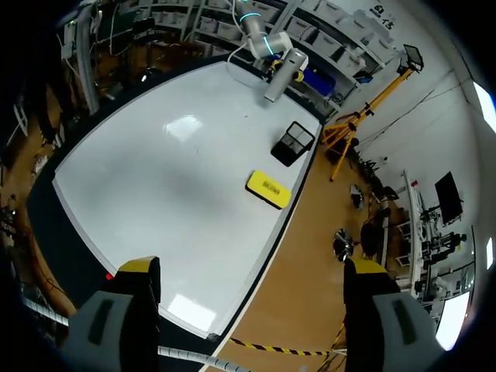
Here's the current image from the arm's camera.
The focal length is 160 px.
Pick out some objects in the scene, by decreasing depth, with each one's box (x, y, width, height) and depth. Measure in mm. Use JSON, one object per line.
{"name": "yellow tripod", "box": [322, 45, 102, 136], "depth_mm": 1624}
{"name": "white storage bin", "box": [212, 45, 17, 12], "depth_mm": 1589}
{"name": "blue plastic object", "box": [303, 68, 33, 29], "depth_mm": 1424}
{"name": "black mesh pen holder", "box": [270, 121, 45, 46], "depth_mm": 389}
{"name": "yellow whiteboard eraser", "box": [245, 170, 46, 39], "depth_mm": 382}

